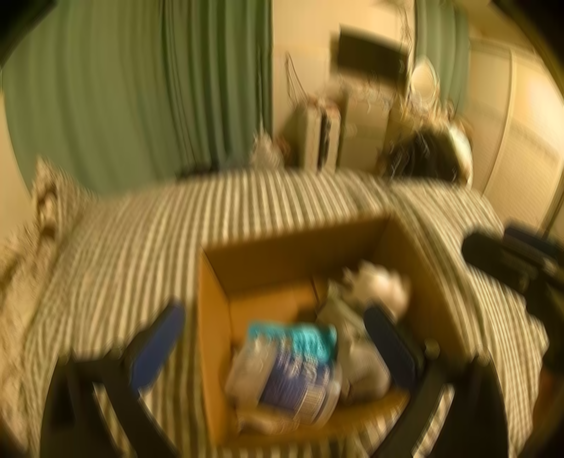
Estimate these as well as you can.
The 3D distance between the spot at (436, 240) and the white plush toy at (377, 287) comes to 24.3 cm.
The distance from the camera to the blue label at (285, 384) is 13.7 cm.
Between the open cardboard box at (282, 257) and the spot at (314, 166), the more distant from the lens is the spot at (314, 166).
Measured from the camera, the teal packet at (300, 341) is 20.9 cm away.
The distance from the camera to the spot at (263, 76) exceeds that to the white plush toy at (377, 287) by 132.6 cm.
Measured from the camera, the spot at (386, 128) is 157.3 cm away.
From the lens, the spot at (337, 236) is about 23.5 cm away.
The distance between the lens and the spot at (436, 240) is 32.2 cm.
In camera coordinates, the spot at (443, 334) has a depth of 14.5 cm.
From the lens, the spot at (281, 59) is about 138.3 cm away.
